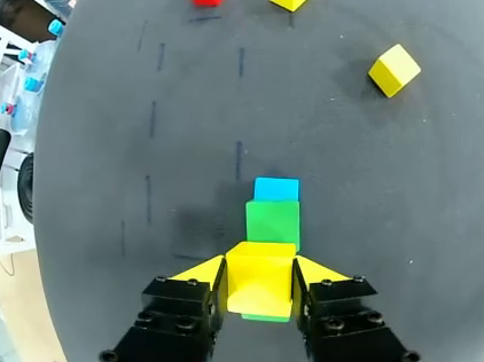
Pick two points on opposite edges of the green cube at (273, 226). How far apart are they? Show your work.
True size ≈ 3.0 cm
Endpoints: (247, 226), (299, 226)
Apparent size = 299 - 247 = 52 px
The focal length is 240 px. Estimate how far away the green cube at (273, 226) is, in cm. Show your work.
Depth = focal length * true size / apparent size = 240 * 3.0 / 52 = 13.8 cm
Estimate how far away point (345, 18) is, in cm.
19.6
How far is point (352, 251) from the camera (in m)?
0.182
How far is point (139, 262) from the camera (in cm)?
20.0
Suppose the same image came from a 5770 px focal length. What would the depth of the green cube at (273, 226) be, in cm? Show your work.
Depth = focal length * true size / apparent size = 5770 * 3.0 / 52 = 332.9 cm
